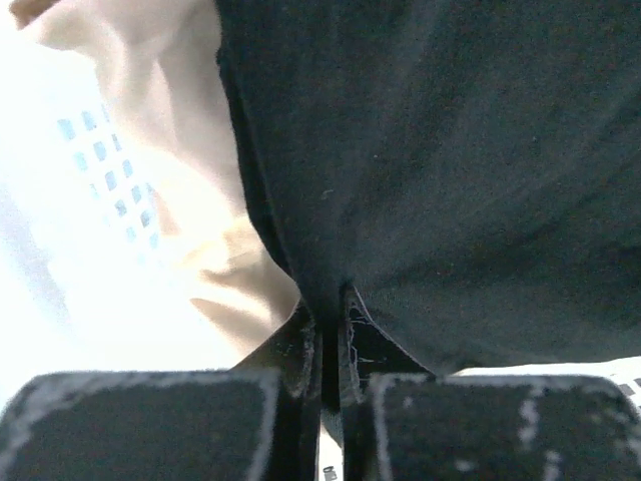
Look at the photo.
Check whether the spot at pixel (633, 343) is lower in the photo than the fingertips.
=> yes
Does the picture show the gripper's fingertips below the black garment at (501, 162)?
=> yes
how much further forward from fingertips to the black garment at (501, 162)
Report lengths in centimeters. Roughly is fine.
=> 6 centimeters
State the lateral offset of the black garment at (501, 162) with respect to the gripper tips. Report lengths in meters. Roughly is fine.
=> right: 0.07 meters
